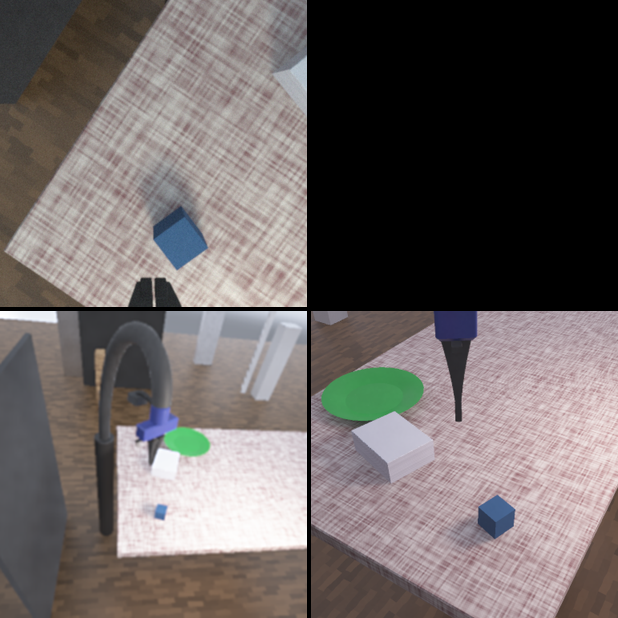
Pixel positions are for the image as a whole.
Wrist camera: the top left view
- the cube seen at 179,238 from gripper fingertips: 18.5 centimeters
